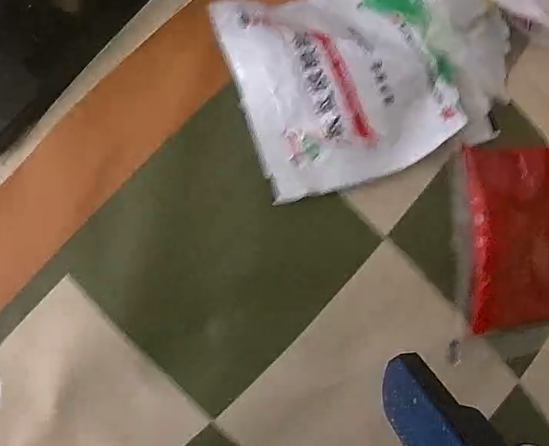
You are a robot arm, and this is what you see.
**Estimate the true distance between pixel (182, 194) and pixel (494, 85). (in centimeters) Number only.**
12.8

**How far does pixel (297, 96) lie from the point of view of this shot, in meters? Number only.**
0.153

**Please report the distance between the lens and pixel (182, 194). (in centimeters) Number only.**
14.7

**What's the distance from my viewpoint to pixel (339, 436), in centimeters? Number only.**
14.4

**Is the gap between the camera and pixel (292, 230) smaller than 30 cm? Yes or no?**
Yes

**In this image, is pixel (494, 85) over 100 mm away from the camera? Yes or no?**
Yes

